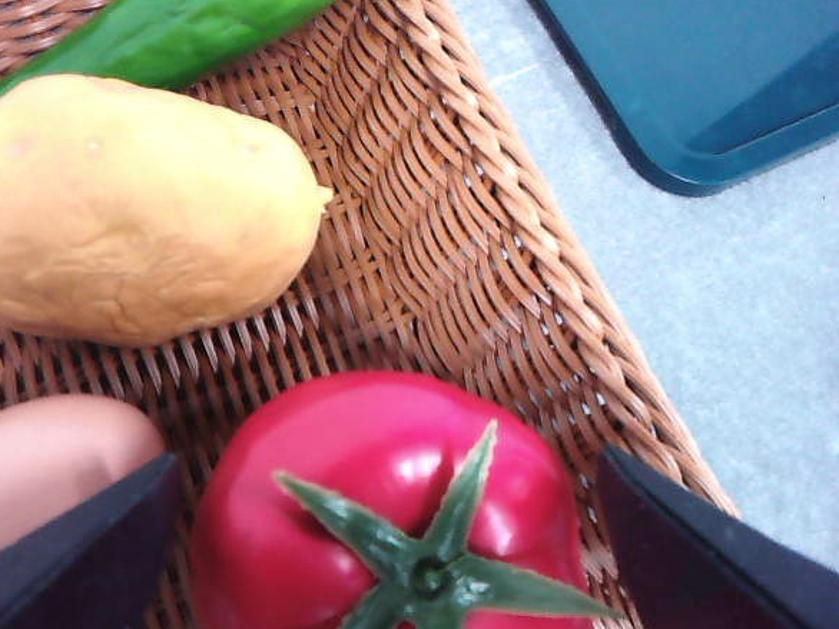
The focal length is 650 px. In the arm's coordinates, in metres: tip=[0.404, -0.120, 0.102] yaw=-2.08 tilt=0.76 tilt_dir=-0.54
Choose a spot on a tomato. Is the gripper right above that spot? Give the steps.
Tomato: pixel (388, 517)
Where the gripper would land: (396, 467)
Offset right in the picture ≈ -0.002 m
Offset up in the picture ≈ -0.009 m
Picture right, in the arm's axes = (cos(yaw), sin(yaw)) = (cos(-2.08), sin(-2.08)) = (-0.487, -0.873)
Picture up, in the arm's axes = (-sin(yaw), cos(yaw)) = (0.873, -0.487)
Move = offset right · picture right + offset up · picture up = -0.002 · (-0.487, -0.873) + (-0.009) · (0.873, -0.487) = (-0.007, 0.006) m
Goal = tip + move = (0.404, -0.120) + (-0.007, 0.006) = (0.397, -0.114) m
Length of the move = √((-0.007)² + 0.006²) = 0.009 m
Lined up (within 0.02 m)? 0.009 < 0.02, so yes
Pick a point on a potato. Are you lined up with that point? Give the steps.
Potato: pixel (116, 211)
Where the gripper would land: (396, 467)
Offset right in the picture ≈ -0.061 m
Offset up in the picture ≈ 0.055 m
Picture right, in the arm's axes = (cos(yaw), sin(yaw)) = (cos(-2.08), sin(-2.08)) = (-0.487, -0.873)
Picture up, in the arm's axes = (-sin(yaw), cos(yaw)) = (0.873, -0.487)
Move = offset right · picture right + offset up · picture up = -0.061 · (-0.487, -0.873) + 0.055 · (0.873, -0.487) = (0.078, 0.026) m
Goal = tip + move = (0.404, -0.120) + (0.078, 0.026) = (0.482, -0.094) m
Length of the move = √(0.078² + 0.026²) = 0.082 m
Lined up (within 0.02 m)? 0.082 ≥ 0.02, so no
